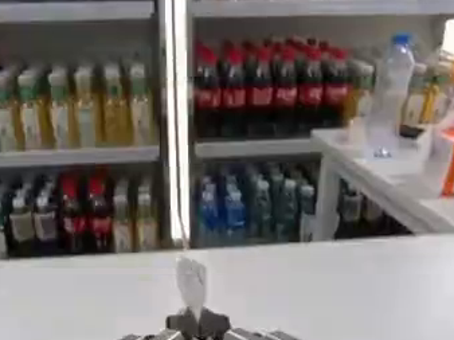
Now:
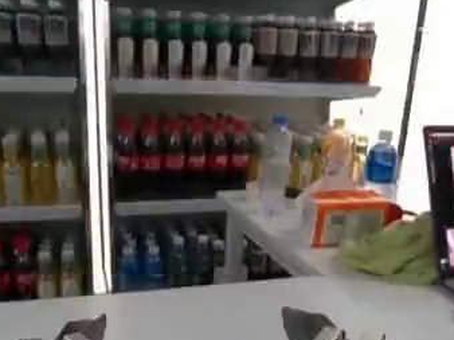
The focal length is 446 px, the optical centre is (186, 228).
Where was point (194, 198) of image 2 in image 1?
[283, 138]
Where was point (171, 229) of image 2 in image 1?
[254, 172]
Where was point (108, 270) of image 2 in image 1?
[185, 216]
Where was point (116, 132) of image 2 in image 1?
[196, 63]
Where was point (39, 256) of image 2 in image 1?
[115, 200]
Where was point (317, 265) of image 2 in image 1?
[451, 219]
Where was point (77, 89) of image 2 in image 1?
[153, 14]
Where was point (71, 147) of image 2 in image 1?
[148, 81]
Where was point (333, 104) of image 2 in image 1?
[451, 23]
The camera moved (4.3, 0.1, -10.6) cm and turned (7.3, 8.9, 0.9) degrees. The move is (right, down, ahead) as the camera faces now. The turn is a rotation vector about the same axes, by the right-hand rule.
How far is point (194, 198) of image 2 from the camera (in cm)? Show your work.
Match in image 1: (283, 138)
Lens distortion: small
With the camera's turn undone = (283, 138) rotated by (-7.3, -8.9, -0.9) degrees = (210, 196)
Shift in x = 210 − 194 = 16 px
Pixels from centre = 210 − 186 = 24 px
Depth = (focal length × move right − pixels from centre × move ahead) ÷ shift = (446 × 4.3 − 24 × (-10.6)) ÷ 16 = (1917.8 − (-254.4)) ÷ 16 = 2172.2 ÷ 16 = 135.8 cm
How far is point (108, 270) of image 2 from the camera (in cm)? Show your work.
Match in image 1: (185, 216)
Lens distortion: small
With the camera's turn undone = (185, 216) rotated by (-7.3, -8.9, -0.9) degrees = (115, 274)
Shift in x = 115 − 108 = 7 px, too small to triangulate
Depth ≈ 129.8 cm
